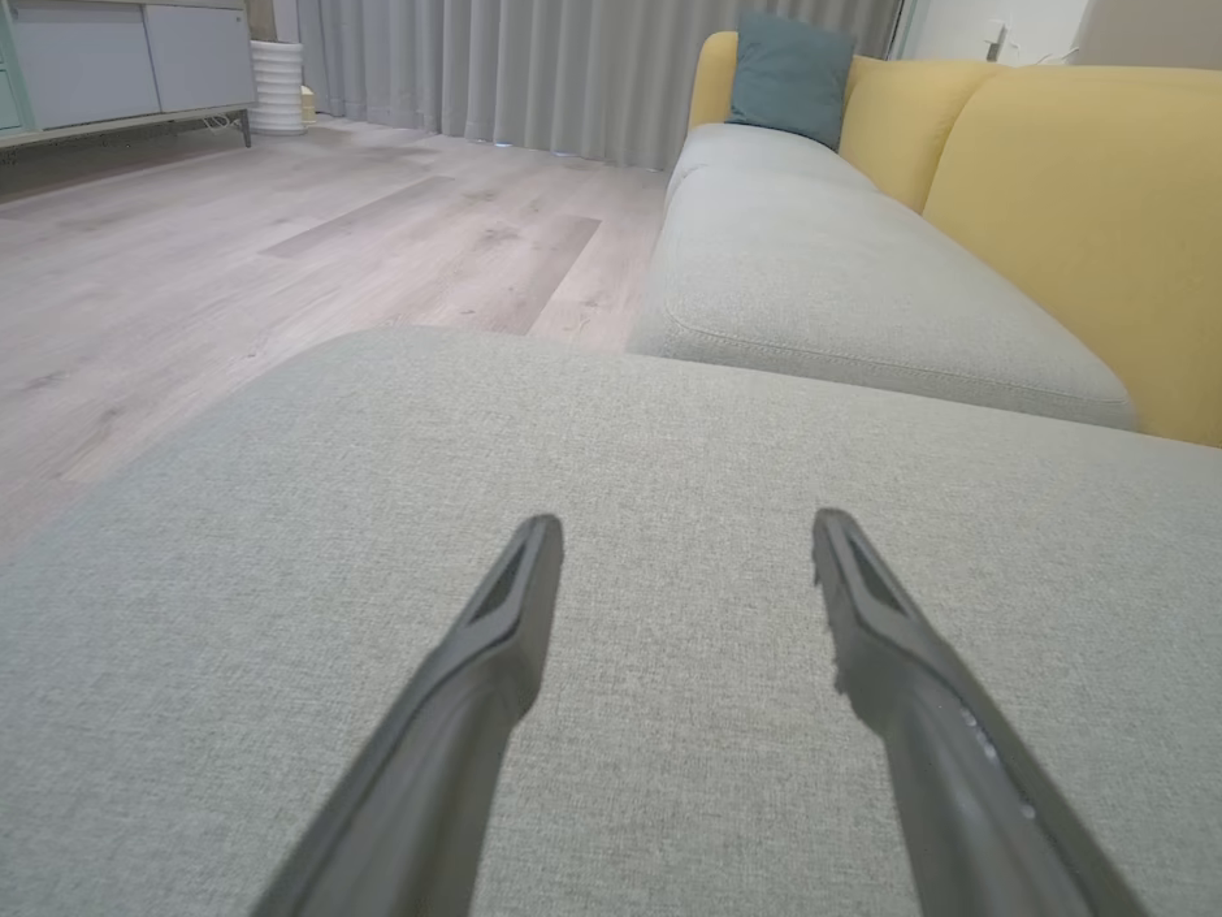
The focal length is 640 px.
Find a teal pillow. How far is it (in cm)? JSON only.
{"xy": [791, 53], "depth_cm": 244.4}
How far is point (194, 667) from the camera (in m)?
0.210
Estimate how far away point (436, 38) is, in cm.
320.2
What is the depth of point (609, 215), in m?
2.446
